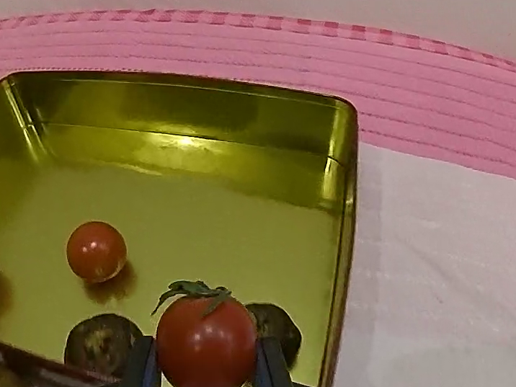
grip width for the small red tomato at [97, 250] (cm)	3.0
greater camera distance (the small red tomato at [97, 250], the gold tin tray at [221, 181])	gold tin tray
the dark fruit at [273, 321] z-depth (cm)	18.7
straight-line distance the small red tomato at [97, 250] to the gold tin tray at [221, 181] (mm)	90
